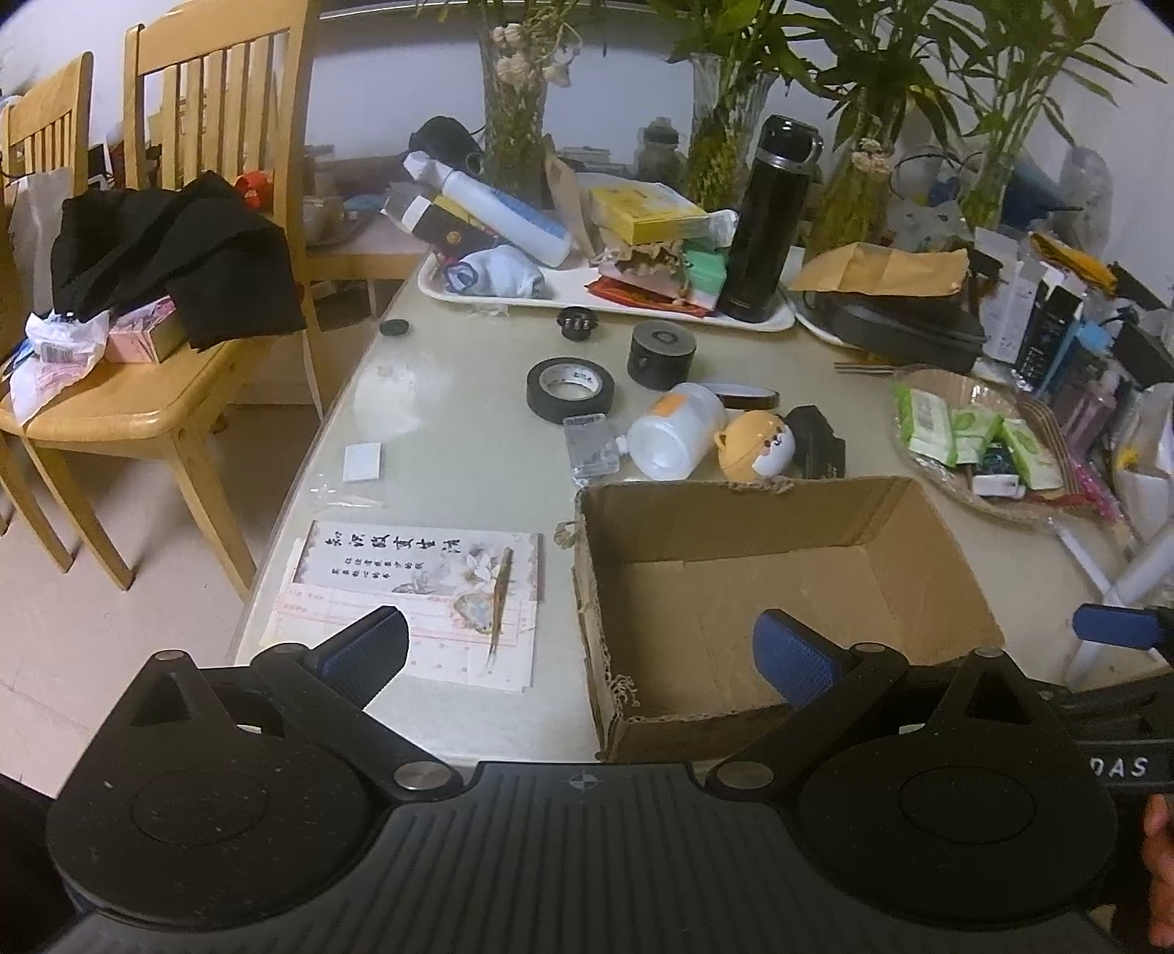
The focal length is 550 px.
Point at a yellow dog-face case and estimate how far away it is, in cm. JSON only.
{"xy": [756, 445], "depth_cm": 37.2}
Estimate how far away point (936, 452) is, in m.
0.420
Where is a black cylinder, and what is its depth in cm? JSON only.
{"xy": [661, 353], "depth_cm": 45.2}
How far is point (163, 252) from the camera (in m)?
0.493
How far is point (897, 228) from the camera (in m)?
0.693
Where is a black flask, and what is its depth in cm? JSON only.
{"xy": [771, 221], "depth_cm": 50.0}
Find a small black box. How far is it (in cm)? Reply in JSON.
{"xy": [815, 441], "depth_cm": 39.8}
